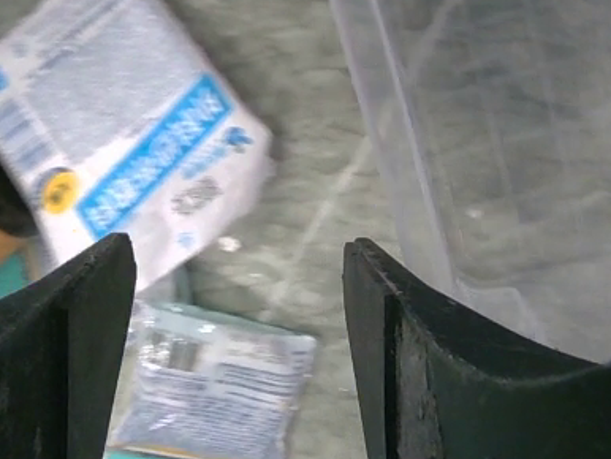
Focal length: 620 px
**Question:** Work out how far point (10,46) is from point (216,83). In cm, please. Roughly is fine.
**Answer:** 8 cm

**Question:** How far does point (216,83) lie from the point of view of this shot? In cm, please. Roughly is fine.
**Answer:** 22 cm

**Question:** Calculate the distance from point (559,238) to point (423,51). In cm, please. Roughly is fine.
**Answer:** 9 cm

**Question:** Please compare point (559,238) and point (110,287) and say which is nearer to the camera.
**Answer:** point (110,287)

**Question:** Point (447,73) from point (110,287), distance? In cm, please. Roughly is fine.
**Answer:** 15 cm

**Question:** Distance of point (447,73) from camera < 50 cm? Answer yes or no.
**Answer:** yes

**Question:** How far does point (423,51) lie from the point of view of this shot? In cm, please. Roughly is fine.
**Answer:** 23 cm

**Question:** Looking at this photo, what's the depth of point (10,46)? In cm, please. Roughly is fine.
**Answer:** 22 cm

